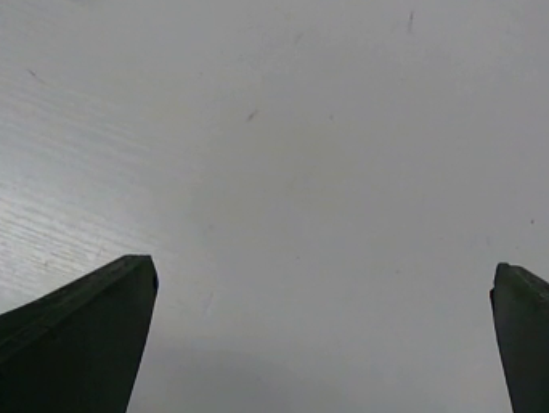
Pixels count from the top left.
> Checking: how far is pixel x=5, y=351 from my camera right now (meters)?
approx. 0.092 meters
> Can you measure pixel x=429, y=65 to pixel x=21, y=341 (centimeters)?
approx. 36.7 centimeters
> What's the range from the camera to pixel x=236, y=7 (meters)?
approx. 0.383 meters
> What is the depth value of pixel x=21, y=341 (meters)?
approx. 0.096 meters
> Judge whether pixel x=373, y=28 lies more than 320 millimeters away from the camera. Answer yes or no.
yes
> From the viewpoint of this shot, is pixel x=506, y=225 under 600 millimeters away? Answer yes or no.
yes
